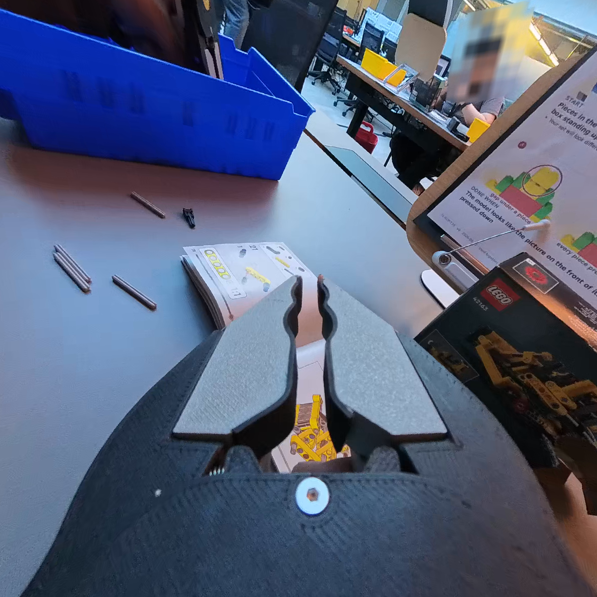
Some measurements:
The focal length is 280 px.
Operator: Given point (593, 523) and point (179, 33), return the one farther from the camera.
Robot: point (179, 33)
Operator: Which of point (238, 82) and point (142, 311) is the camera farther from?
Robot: point (238, 82)
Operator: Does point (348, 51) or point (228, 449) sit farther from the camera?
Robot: point (348, 51)
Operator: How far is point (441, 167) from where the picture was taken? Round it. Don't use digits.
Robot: one hundred seventy-one centimetres
